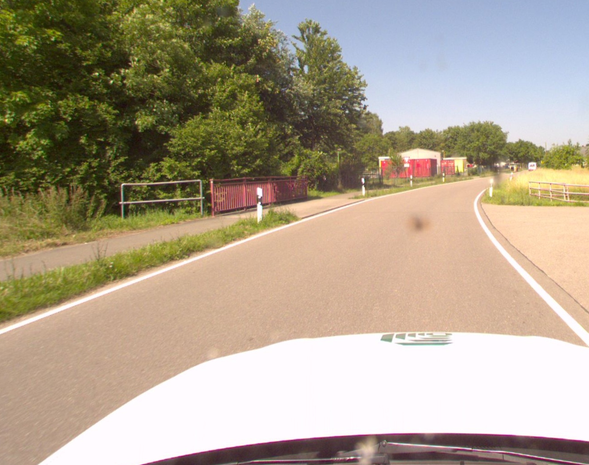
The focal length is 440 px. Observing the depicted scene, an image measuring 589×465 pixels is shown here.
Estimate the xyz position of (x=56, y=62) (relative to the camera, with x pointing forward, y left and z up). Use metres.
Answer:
(18.11, 8.33, 6.23)

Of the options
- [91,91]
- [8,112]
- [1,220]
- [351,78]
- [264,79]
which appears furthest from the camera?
[351,78]

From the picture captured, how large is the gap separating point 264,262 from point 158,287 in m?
1.71

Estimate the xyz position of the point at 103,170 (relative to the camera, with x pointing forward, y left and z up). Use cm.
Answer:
(1821, 660, 237)

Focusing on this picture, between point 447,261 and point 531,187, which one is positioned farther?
point 531,187

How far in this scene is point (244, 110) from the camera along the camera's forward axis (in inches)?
794

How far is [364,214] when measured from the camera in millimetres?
15001

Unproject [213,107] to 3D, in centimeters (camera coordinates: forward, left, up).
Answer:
(2004, 332, 541)

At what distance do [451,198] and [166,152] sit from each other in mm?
13474

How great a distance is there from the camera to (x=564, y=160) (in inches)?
2253

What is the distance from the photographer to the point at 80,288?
21.8 feet

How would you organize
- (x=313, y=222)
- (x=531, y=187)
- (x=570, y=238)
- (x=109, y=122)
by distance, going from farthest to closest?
(x=531, y=187), (x=109, y=122), (x=313, y=222), (x=570, y=238)

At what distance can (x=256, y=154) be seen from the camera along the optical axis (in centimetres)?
1909

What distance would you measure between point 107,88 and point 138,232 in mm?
9449

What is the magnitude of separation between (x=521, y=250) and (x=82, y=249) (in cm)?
861

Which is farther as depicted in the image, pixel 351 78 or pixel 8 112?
pixel 351 78

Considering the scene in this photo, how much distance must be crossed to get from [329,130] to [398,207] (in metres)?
18.3

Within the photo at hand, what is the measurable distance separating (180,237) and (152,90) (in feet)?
39.4

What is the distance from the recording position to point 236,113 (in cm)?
1951

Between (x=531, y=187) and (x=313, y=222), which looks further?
(x=531, y=187)

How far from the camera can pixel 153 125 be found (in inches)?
744

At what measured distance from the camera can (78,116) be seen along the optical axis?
17840mm

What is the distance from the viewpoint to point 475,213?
14.2m
